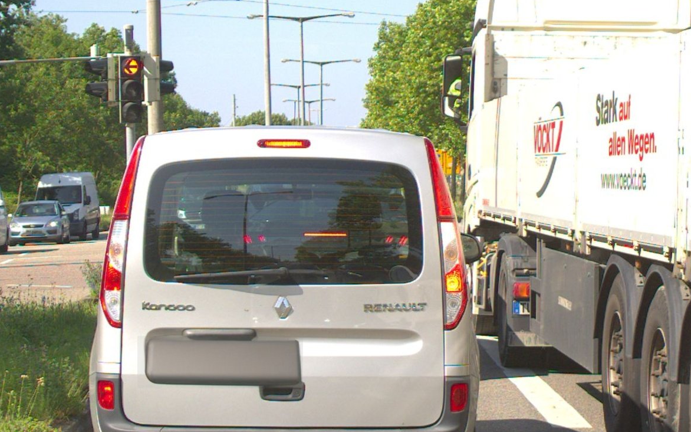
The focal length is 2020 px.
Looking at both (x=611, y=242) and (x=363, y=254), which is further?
(x=611, y=242)

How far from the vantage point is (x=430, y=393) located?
8.77 metres

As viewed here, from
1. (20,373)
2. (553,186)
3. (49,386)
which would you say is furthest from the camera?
(553,186)

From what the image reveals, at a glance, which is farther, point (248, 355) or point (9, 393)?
point (9, 393)

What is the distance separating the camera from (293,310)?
8749mm

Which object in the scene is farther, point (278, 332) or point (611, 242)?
point (611, 242)

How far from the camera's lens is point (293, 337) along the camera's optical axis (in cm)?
875

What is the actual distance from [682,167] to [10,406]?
4.41m

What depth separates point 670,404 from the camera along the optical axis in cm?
1050

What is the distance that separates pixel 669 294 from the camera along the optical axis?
10599 millimetres

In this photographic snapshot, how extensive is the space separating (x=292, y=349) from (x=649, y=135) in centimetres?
285

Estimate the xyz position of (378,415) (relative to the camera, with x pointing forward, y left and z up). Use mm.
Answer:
(8748, -140, -856)

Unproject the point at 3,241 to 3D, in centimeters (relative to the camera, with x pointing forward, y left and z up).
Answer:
(5130, 871, -64)

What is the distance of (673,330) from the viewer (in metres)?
10.2

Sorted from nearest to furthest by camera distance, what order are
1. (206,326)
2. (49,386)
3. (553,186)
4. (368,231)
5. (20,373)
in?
(206,326)
(368,231)
(49,386)
(20,373)
(553,186)

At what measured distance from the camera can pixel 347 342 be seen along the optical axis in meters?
8.77

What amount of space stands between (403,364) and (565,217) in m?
5.36

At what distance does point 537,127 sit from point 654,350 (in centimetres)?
525

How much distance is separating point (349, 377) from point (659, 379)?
7.86 feet

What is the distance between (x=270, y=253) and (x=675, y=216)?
88.0 inches

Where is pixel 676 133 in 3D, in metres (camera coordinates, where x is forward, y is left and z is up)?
(9.85, -1.61, 0.40)

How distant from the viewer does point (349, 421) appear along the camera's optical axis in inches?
344

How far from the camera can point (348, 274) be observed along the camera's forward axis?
8.85m
